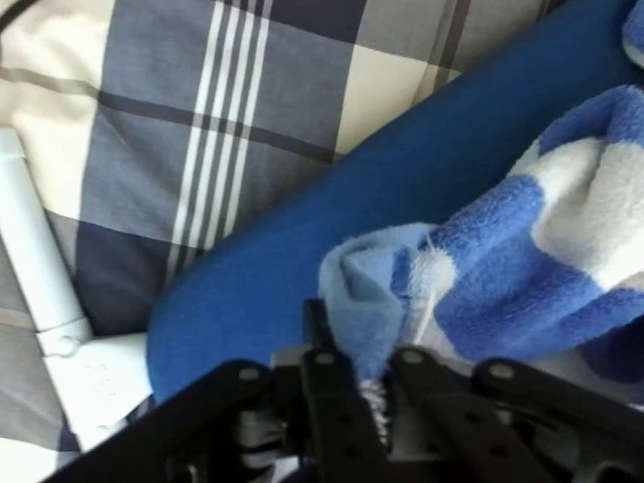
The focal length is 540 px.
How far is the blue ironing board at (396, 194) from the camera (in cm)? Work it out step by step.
Physical size ≈ 35.4 cm
Edge pixels: (148, 335), (629, 63)
Size in the image = √((629 - 148)² + (335 - 63)²) = 553 px
Distance from the camera = focal length · physical size / size in the image = 540 · 35.4 / 553 = 34.6 cm
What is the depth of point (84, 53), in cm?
33.8
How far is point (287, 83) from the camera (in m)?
0.36
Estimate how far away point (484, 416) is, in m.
0.10
